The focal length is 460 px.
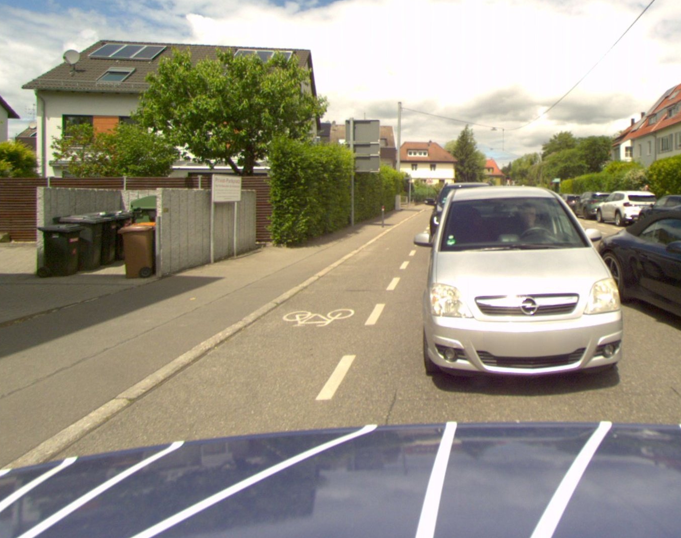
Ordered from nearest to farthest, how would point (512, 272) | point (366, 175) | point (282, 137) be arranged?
point (512, 272) < point (282, 137) < point (366, 175)

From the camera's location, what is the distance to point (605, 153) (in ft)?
144

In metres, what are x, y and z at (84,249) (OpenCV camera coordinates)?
(-4.59, -0.48, 10.11)

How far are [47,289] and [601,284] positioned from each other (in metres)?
9.17

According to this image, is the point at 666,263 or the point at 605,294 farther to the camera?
the point at 666,263

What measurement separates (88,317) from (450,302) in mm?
5677

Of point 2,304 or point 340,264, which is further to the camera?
point 340,264

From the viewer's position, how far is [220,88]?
12742mm

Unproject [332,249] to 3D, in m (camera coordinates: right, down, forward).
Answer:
(-0.09, -0.60, 13.86)

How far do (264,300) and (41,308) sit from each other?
3.07 meters

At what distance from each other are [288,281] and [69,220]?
4.90m

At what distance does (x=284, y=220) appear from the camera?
1309 cm

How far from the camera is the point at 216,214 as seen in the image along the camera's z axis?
11093 millimetres

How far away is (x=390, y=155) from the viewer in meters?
55.3

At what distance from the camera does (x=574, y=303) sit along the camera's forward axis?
3.23 m

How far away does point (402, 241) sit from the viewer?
15778 mm

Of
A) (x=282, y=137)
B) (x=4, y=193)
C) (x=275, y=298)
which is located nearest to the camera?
(x=275, y=298)

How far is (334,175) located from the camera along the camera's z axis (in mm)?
16048

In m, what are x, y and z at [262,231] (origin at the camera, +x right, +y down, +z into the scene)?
(-1.99, -1.11, 13.70)

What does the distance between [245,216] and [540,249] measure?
8733 millimetres

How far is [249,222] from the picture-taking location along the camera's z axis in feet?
41.1

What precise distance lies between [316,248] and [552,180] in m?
52.6

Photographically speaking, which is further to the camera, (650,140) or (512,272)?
(650,140)
